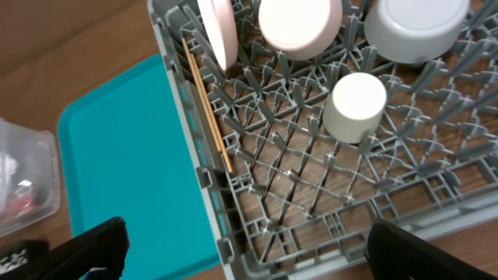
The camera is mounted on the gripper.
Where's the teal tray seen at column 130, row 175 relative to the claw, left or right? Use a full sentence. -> For alignment with the teal tray seen at column 130, row 175, the direction of travel is left.
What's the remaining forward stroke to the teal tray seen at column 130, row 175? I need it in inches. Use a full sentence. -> Moving straight along its axis, the tool tip reaches the level of the teal tray seen at column 130, row 175 after 13.0 in.
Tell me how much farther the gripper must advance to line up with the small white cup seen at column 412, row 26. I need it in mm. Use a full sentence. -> Depth-wise, along the approach, the small white cup seen at column 412, row 26 lies in front of the fingers by 260 mm.
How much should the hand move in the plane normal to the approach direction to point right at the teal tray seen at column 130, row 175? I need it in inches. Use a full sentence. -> Aligning the claw with the teal tray seen at column 130, row 175 in the gripper's own frame takes 8.8 in left and 7.4 in down.
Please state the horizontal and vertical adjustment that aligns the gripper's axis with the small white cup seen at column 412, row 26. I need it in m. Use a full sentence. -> To line the gripper up with the small white cup seen at column 412, row 26 in its own frame, it should move 0.198 m right and 0.069 m up.
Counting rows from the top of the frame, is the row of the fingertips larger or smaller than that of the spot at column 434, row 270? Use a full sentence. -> The row number is smaller for the fingertips.
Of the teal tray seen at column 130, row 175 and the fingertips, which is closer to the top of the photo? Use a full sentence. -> The teal tray seen at column 130, row 175 is closer to the top edge than the fingertips.
